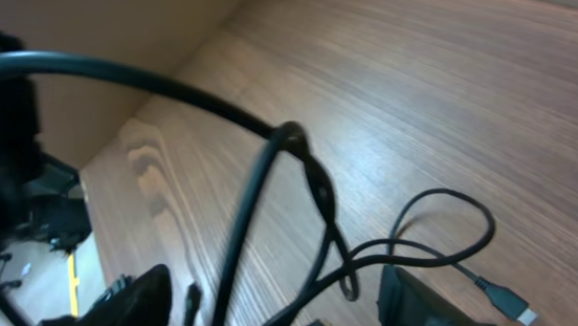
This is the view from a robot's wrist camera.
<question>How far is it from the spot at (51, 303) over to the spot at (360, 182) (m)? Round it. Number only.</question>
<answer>2.21</answer>
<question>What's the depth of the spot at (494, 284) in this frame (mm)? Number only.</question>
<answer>344</answer>
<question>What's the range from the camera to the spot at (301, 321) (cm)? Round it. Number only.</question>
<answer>42</answer>
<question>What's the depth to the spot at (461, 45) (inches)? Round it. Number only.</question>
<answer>19</answer>
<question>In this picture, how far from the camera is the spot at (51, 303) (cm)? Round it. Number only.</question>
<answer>191</answer>
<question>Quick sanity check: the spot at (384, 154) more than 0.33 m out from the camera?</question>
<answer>Yes.</answer>
